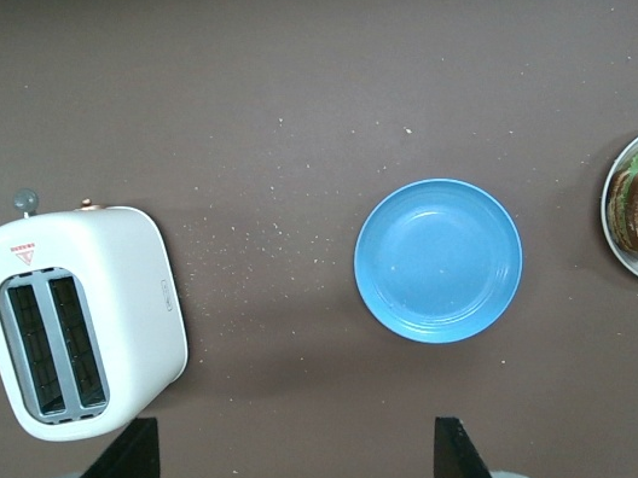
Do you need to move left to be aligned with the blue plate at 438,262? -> No
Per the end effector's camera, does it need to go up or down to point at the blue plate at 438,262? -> up
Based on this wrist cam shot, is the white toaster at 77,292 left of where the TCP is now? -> Yes
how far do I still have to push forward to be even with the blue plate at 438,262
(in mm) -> 412
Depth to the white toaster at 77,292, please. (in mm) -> 434
